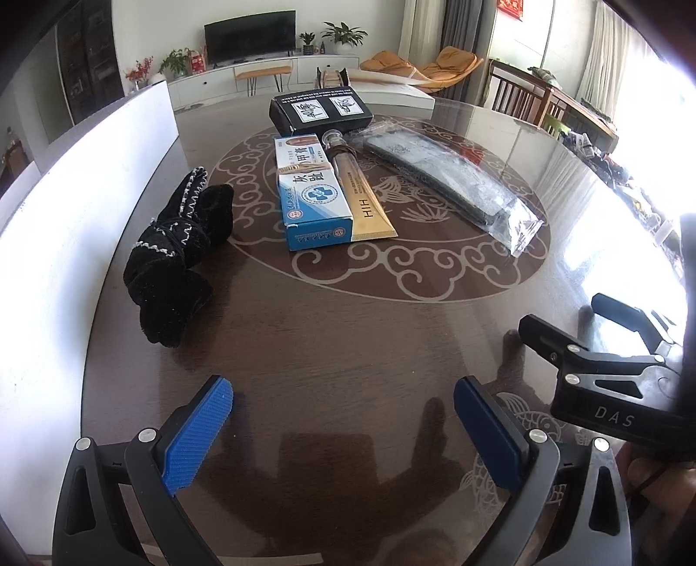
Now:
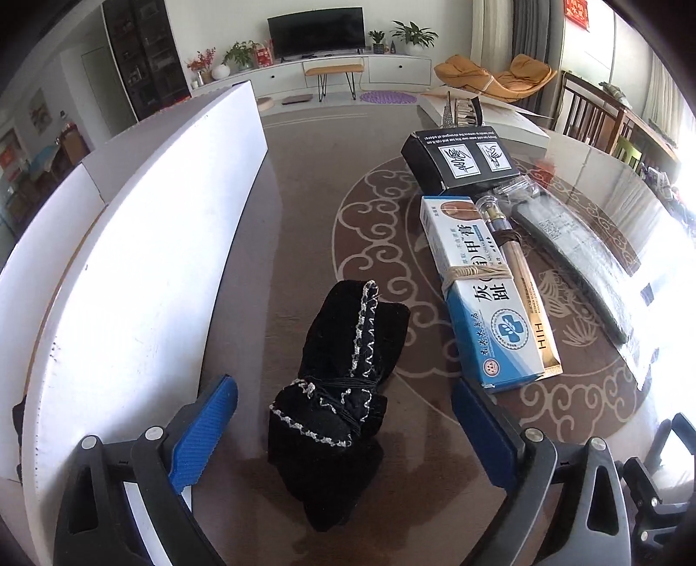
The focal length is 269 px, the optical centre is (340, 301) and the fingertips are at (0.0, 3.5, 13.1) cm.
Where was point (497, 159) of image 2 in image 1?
[349, 107]
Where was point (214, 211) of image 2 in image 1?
[128, 169]
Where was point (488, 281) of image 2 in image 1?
[308, 172]
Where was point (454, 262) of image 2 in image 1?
[281, 166]
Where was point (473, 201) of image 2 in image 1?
[317, 135]
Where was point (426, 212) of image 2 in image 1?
[274, 147]
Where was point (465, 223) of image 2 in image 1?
[302, 147]
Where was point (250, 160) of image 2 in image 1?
[160, 138]
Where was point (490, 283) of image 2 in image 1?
[309, 173]
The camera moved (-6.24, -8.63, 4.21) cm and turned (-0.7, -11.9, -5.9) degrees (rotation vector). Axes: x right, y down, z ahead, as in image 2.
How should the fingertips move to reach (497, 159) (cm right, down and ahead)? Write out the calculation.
Same point in image 1: (349, 107)
Lens distortion: too large to triangulate
Depth by eye ~ 19.0 cm
Right of the camera ~ 14.4 cm
Down from the camera ~ -13.1 cm
From the fingertips = (right, down, depth) - fingertips = (14.4, -13.1, 19.0) - (0.0, 3.5, 13.1) = (14.4, -16.6, 5.9) cm
Between the fingers? no
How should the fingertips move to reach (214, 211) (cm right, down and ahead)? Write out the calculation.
Same point in image 1: (128, 169)
Lens distortion: too large to triangulate
Depth by eye ~ 16.9 cm
Right of the camera ~ -9.0 cm
Down from the camera ~ -6.4 cm
From the fingertips = (right, down, depth) - fingertips = (-9.0, -6.4, 16.9) - (0.0, 3.5, 13.1) = (-9.0, -9.9, 3.8) cm
Between the fingers? no
